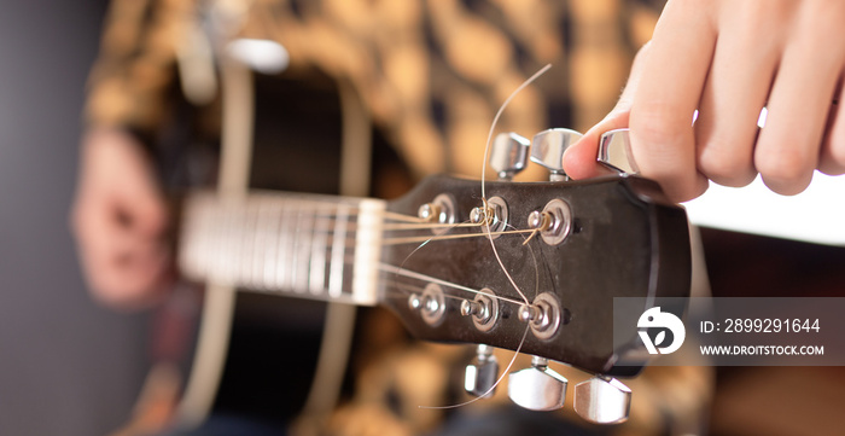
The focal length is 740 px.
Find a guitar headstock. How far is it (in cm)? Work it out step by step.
Position in the image: (536, 269)
Opposite edges: (382, 269), (688, 260)
Size in the image = √((688 − 382)² + (269 − 260)²) = 306 px
Real size ≈ 12.5 cm
Depth = focal length × real size / size in the image = 740 × 12.5 / 306 = 30.2 cm
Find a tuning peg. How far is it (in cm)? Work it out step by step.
Position in the image: (602, 401)
Opposite edges: (575, 396), (630, 405)
Size in the image = √((630 − 575)² + (405 − 396)²) = 56 px
Real size ≈ 2.1 cm
Depth = focal length × real size / size in the image = 740 × 2.1 / 56 = 27.8 cm
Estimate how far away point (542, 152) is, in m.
0.306
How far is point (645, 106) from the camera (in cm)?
26.2
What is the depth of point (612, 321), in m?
0.268
